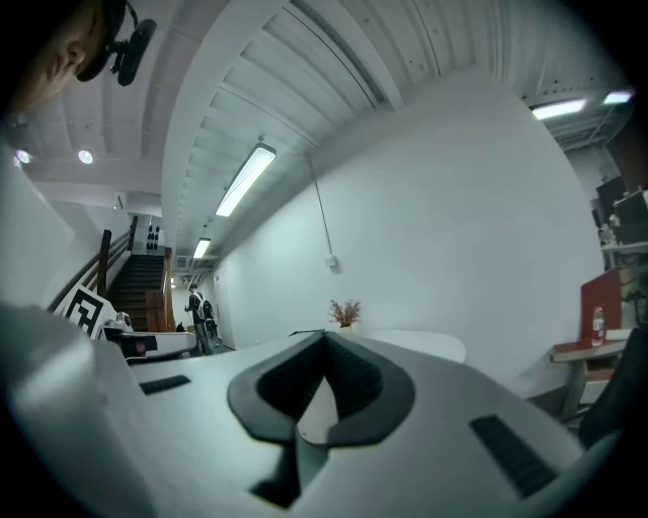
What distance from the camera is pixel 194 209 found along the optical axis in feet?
6.342

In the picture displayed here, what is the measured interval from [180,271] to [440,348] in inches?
221.31

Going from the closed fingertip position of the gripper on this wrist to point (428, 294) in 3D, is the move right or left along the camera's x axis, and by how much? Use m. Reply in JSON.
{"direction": "right", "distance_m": 0.657}

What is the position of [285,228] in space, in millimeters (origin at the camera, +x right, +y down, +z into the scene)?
(-440, -333, 1734)

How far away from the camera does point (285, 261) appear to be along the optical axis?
67.24 inches

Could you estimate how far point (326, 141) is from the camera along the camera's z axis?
4.543 ft

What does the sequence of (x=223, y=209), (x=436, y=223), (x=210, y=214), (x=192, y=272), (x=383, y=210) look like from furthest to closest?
(x=192, y=272), (x=210, y=214), (x=223, y=209), (x=383, y=210), (x=436, y=223)

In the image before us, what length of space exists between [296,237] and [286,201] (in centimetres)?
50.7

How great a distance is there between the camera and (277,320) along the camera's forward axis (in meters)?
1.766

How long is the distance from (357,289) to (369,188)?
30.77 inches

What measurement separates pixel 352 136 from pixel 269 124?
0.773 meters

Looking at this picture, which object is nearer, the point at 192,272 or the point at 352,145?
the point at 352,145

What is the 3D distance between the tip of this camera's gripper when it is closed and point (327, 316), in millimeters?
1279

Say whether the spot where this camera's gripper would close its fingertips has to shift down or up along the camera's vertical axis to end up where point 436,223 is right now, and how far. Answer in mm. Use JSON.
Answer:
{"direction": "up", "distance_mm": 259}

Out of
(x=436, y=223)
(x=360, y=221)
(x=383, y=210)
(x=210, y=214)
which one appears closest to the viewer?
(x=436, y=223)

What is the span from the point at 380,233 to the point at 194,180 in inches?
84.61

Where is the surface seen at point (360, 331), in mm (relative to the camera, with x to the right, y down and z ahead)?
(282, 553, 1046)

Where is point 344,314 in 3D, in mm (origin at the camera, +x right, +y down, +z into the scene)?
(152, 400, 1016)

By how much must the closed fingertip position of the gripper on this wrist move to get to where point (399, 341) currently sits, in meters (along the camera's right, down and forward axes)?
(0.423, 0.409, 0.610)

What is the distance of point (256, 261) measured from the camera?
215.0 cm

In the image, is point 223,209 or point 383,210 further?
point 223,209

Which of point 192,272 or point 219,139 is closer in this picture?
point 219,139

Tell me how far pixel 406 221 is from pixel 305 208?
0.986 meters

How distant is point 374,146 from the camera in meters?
1.056

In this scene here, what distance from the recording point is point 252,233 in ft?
7.503

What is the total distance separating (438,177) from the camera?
0.773 m

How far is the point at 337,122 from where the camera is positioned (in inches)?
47.80
